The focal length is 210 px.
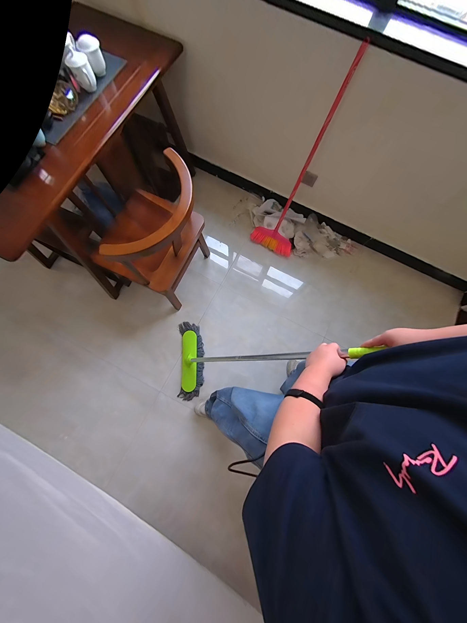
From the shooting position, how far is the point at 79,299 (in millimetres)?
1414

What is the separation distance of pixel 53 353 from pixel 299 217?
1.86m

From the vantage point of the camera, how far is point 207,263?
4.650 feet

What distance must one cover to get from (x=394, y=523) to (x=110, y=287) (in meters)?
1.44

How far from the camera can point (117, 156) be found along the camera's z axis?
0.92m

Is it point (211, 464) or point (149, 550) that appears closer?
point (149, 550)

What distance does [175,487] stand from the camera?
1.06m

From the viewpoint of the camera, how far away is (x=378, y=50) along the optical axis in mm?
702

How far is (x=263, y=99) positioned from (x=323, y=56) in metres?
0.32

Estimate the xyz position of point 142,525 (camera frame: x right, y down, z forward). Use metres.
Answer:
(-0.279, 0.658, 0.638)

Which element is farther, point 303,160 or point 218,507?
point 303,160

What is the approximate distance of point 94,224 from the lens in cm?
111.4

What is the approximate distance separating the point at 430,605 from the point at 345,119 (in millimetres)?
1349

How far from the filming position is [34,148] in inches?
31.32

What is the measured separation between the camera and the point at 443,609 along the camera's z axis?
110 mm

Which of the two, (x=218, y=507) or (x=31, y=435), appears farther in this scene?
(x=31, y=435)

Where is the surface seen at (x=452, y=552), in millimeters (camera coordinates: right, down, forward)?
(131, 144, 124)

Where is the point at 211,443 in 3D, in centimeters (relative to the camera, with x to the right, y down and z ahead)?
(-12.8, 76.1, 119.6)

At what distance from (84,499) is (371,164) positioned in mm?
1773

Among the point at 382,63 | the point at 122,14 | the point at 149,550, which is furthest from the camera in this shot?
the point at 122,14

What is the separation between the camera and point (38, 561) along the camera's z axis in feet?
1.44

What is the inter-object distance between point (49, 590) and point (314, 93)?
1.75m

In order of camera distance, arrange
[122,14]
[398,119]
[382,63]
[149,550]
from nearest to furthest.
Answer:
[149,550] → [382,63] → [398,119] → [122,14]
